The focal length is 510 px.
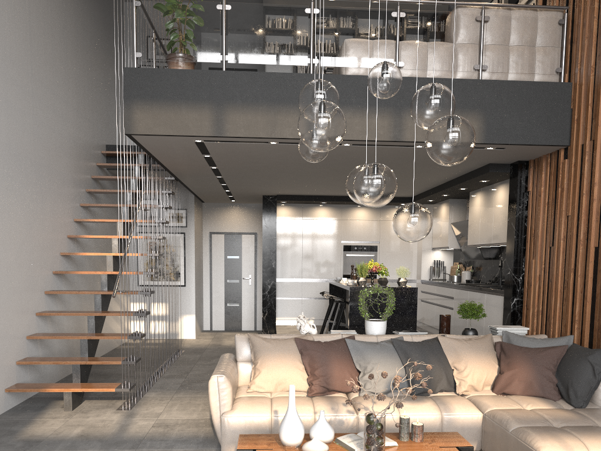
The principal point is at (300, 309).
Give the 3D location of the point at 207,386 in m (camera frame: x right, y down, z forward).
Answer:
(-1.10, 0.91, 6.06)

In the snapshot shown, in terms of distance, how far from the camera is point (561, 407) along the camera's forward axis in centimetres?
400

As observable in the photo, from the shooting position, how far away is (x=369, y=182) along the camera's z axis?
8.83ft

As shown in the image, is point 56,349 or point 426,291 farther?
point 426,291

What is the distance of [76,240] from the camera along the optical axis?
22.3ft

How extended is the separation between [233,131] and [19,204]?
234 cm

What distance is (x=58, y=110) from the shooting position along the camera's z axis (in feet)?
20.3

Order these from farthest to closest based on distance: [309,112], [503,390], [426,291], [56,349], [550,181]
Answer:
[426,291]
[56,349]
[550,181]
[503,390]
[309,112]

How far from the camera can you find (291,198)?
917 centimetres

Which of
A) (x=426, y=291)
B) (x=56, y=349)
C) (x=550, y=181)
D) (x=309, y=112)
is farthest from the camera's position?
(x=426, y=291)

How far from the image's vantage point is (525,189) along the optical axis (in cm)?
589

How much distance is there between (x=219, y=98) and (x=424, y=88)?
2.66 m

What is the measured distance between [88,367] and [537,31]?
5.68m

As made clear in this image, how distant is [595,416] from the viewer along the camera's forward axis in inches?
145

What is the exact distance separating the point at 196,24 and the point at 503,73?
9.87 feet

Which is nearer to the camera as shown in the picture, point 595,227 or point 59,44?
point 595,227

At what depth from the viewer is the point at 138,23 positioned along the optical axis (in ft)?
15.7

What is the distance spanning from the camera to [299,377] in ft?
14.1

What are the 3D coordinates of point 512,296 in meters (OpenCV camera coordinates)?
(2.47, -0.14, 6.00)

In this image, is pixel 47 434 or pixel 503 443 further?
pixel 47 434

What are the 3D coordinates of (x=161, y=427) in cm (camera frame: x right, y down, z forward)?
(-124, 105, 456)

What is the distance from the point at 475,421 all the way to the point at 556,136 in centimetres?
303

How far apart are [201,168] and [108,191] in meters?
1.49
